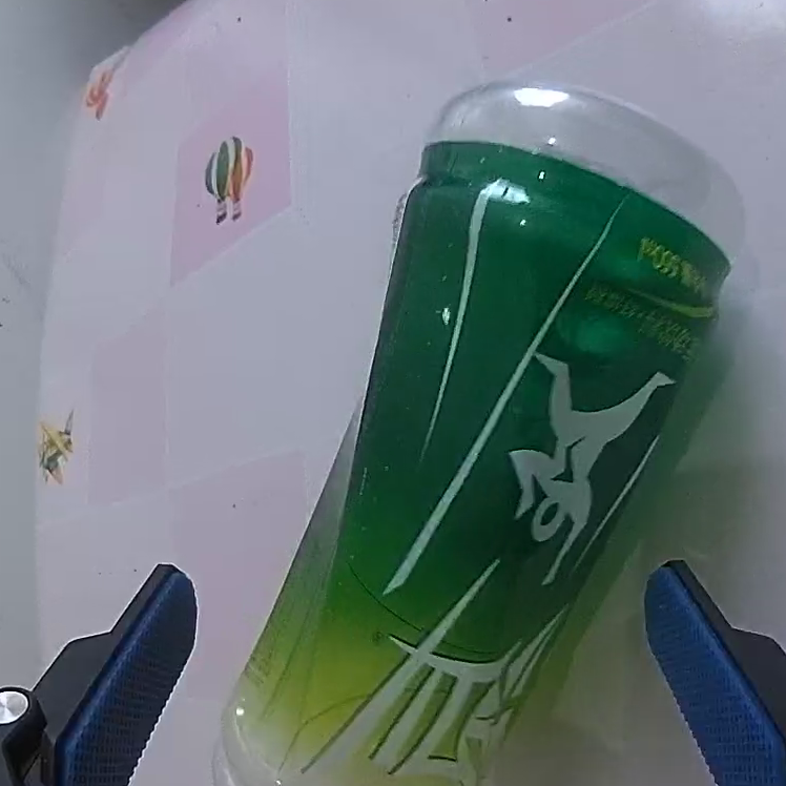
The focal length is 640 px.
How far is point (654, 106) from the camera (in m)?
0.151
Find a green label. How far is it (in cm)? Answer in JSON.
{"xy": [547, 315], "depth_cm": 9.6}
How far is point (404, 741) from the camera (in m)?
0.111
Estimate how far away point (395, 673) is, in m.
0.108
